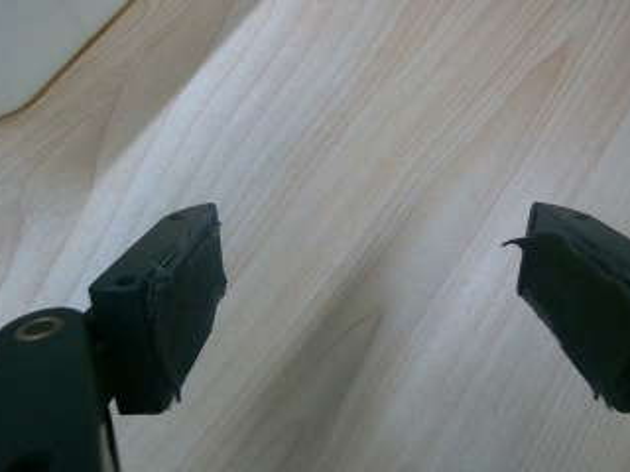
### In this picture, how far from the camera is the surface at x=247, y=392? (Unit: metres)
0.150 metres

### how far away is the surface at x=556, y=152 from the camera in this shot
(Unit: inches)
6.8 inches

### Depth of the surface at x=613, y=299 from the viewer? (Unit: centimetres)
7.1 centimetres

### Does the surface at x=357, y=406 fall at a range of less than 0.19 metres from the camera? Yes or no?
Yes

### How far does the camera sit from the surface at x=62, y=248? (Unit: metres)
0.159 metres

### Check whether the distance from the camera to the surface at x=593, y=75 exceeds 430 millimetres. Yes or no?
No

